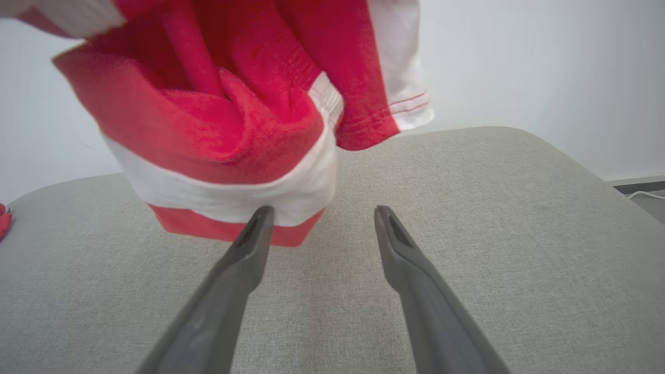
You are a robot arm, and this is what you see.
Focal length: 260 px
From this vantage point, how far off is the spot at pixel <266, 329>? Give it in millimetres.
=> about 208 millimetres
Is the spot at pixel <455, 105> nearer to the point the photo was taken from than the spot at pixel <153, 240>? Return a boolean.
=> false
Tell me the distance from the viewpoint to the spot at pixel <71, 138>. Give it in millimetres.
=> about 614 millimetres
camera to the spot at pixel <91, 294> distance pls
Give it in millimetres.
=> about 247 millimetres
